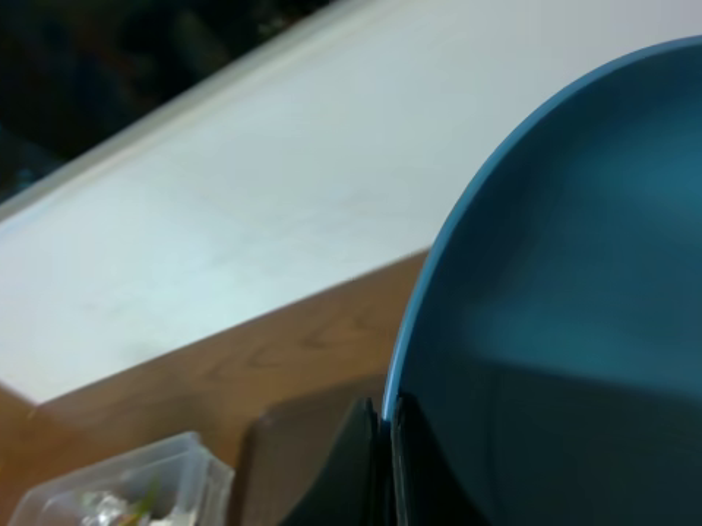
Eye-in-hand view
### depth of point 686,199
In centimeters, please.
13.7 cm

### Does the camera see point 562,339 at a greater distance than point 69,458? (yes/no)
no

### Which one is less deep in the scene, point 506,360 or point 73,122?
point 506,360

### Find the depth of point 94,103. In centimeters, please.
70.2 cm

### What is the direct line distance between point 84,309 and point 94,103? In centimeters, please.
38.0 cm

